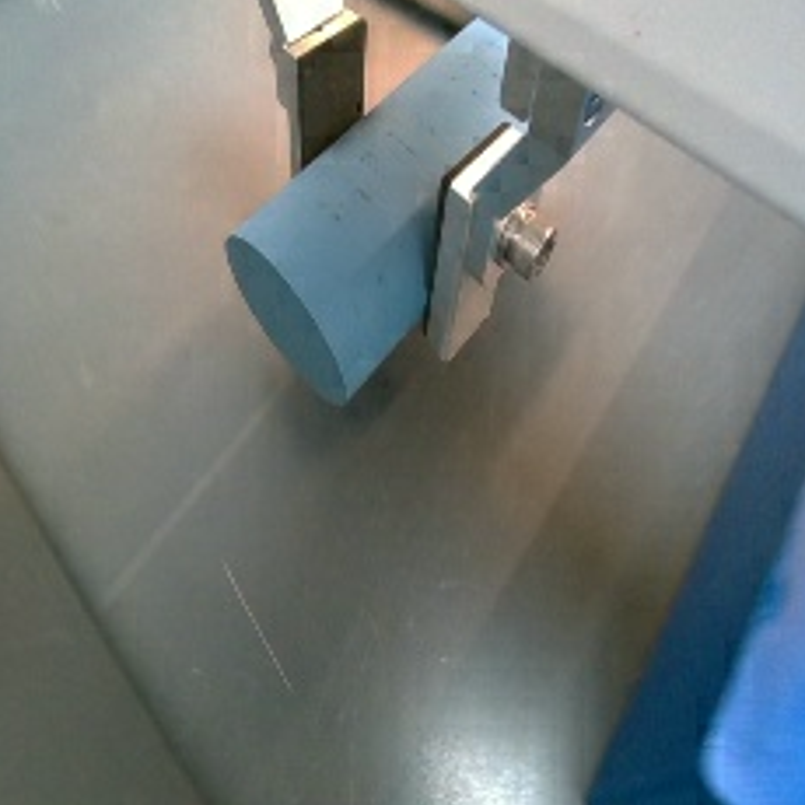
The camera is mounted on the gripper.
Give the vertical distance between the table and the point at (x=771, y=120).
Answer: 9.9 cm
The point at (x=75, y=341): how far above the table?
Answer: 0.0 cm
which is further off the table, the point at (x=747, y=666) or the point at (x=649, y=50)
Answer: the point at (x=649, y=50)
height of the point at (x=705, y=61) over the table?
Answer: 10.0 cm
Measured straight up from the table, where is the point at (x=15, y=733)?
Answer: 2.6 cm
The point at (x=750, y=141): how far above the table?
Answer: 9.7 cm
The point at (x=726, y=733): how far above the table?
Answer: 4.9 cm
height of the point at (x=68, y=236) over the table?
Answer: 0.0 cm
